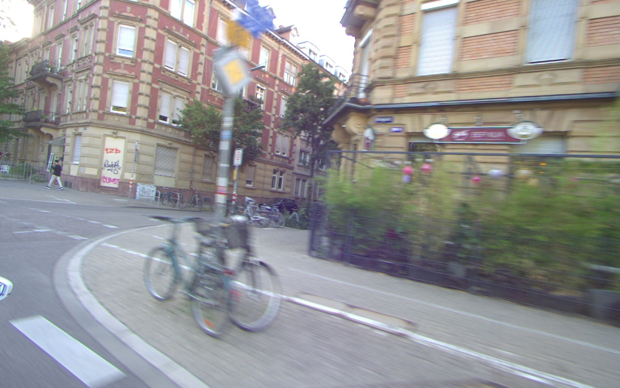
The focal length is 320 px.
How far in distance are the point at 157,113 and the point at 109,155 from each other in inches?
159

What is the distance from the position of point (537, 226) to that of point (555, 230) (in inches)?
10.2

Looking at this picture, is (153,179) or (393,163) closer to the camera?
(393,163)

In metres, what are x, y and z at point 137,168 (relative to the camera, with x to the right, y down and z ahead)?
(-11.51, -2.14, 21.08)

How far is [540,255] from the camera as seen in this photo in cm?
550

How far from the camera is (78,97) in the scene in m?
22.3

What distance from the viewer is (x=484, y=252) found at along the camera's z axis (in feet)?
19.1

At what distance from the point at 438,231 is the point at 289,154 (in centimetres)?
2798

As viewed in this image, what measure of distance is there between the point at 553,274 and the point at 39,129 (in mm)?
32358

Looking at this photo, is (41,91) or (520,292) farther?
(41,91)

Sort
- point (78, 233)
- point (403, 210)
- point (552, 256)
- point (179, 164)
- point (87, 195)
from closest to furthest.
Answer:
point (552, 256), point (403, 210), point (78, 233), point (87, 195), point (179, 164)

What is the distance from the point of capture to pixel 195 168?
81.2 feet

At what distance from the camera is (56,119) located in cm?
2461

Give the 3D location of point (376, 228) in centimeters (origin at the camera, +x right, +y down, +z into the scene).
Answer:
(147, 56, 723)

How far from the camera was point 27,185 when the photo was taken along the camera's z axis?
20.9 meters

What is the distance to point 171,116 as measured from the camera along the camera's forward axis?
890 inches

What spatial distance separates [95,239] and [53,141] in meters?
21.3

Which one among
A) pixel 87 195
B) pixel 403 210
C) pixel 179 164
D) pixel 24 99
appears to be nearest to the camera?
pixel 403 210

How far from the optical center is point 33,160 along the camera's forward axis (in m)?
27.0

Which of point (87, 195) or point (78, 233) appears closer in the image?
point (78, 233)

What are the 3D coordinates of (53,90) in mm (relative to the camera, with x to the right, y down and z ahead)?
(-20714, -8633, 25554)

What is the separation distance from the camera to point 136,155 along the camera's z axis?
17.2 metres

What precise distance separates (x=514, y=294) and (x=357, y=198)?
11.0 ft
